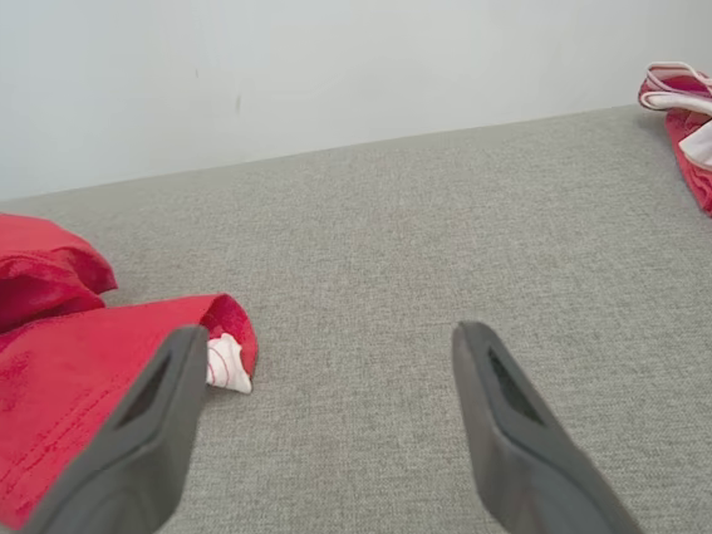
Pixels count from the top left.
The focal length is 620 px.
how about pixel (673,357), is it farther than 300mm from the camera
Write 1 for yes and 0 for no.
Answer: 0
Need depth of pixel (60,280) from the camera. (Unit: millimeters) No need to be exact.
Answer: ~245mm
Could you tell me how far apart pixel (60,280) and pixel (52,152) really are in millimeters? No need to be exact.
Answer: ~481mm
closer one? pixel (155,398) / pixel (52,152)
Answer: pixel (155,398)
